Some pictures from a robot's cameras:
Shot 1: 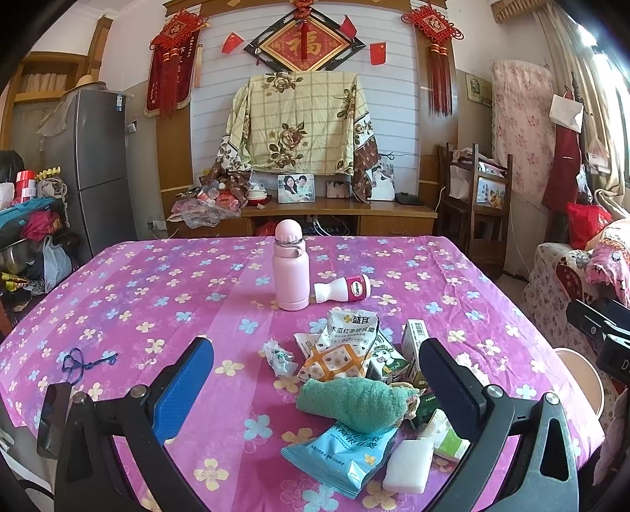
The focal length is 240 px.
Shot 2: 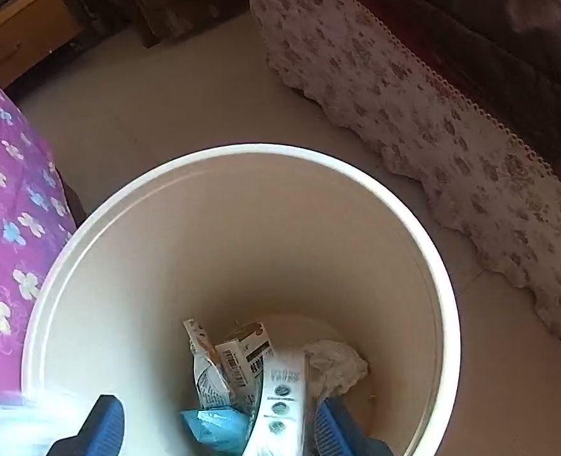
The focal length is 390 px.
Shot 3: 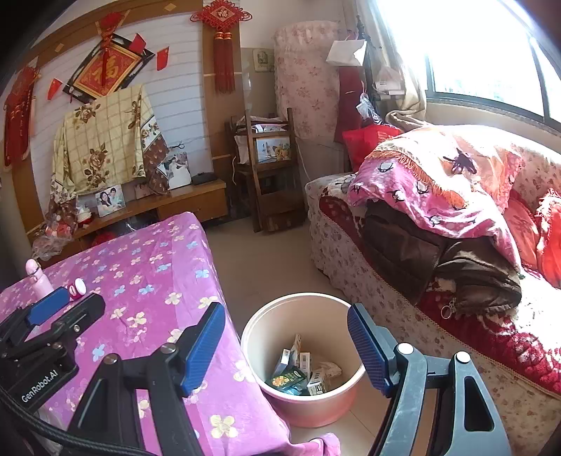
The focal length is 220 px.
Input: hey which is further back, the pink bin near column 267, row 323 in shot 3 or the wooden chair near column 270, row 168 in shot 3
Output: wooden chair
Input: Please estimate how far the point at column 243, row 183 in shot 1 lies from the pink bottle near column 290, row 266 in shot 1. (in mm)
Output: 1263
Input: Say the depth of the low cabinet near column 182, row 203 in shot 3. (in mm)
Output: 1402
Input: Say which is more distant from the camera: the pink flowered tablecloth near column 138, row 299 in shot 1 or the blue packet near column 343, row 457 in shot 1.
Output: pink flowered tablecloth
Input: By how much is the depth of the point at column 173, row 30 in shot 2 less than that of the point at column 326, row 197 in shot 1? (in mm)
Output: 568
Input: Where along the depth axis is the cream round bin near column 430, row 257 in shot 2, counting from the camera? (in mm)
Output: 192
